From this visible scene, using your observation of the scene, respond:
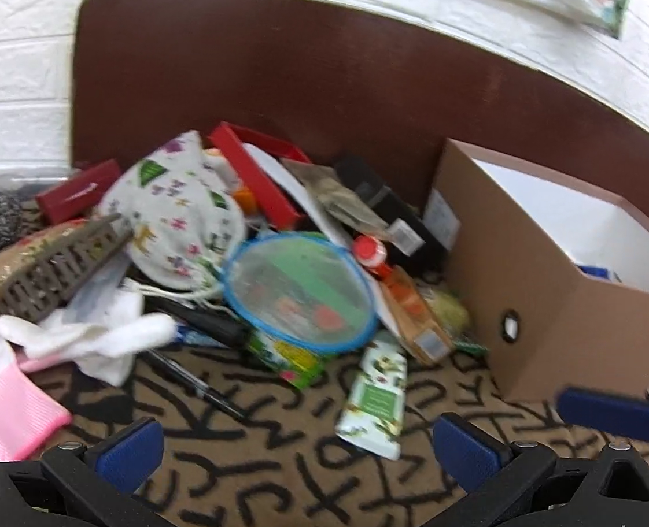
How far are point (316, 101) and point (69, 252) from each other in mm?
292

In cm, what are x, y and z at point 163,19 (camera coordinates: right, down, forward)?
(-15.8, -25.8, 37.1)

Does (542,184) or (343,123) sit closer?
(343,123)

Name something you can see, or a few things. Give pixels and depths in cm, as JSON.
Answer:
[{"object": "open brown cardboard box", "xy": [572, 294], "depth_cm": 24.3}]

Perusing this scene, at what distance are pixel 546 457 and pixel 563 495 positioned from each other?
1.0 cm

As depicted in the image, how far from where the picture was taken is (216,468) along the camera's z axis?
0.664 feet

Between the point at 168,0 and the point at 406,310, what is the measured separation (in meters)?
0.379

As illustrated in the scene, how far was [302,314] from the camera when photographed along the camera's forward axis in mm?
233

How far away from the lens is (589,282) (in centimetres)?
23.6

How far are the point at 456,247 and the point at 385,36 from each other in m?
0.232

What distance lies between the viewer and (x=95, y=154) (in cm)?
42.9

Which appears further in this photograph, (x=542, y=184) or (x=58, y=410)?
(x=542, y=184)

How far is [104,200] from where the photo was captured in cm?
30.9

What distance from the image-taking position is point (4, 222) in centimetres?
31.2

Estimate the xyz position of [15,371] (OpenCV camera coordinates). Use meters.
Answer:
(-0.187, 0.060, 0.206)

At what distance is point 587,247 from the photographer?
21.67 inches

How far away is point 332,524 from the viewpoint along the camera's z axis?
0.187 meters

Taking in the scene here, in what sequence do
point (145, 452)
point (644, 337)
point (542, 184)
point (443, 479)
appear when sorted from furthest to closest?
point (542, 184)
point (644, 337)
point (443, 479)
point (145, 452)
